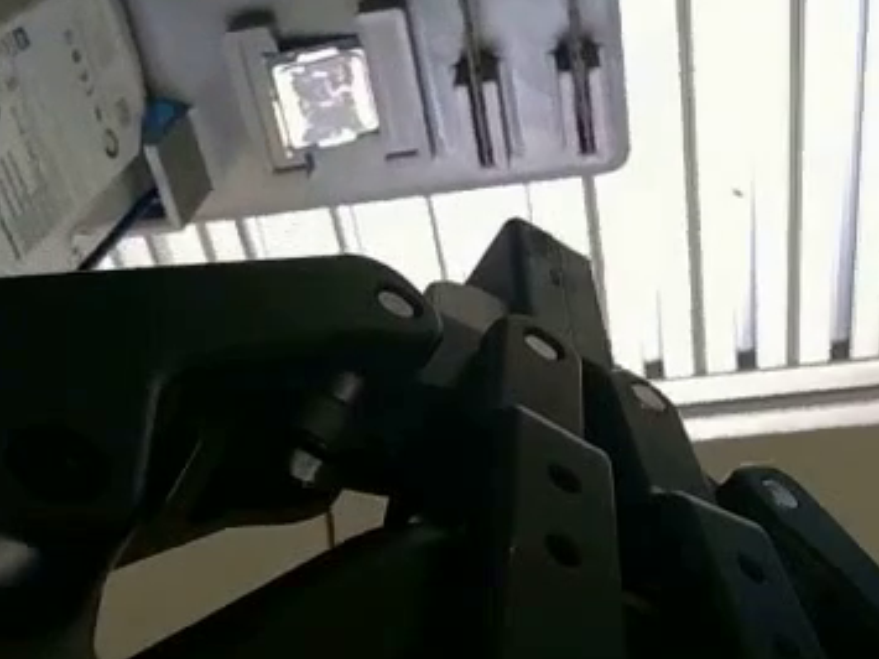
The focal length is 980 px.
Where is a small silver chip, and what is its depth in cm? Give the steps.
Location: (323, 100)
Endpoints: (315, 47), (331, 144)
Apparent span = √((331 - 315)² + (144 - 47)²) = 98 px
True span ≈ 3.5 cm
Distance = focal length · true span / apparent span = 980 · 3.5 / 98 = 35.0 cm
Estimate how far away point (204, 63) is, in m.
0.350
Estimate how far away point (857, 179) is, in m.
0.379
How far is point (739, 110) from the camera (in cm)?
36.4
